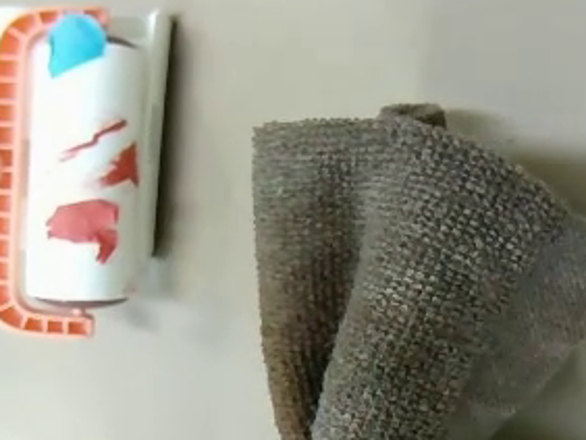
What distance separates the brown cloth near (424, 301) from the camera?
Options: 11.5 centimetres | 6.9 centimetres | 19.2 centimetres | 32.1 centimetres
11.5 centimetres
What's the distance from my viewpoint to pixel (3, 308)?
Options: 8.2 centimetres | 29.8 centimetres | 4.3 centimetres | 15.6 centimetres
29.8 centimetres
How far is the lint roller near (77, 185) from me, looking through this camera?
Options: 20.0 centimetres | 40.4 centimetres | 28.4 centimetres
28.4 centimetres
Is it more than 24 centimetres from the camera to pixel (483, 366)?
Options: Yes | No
No
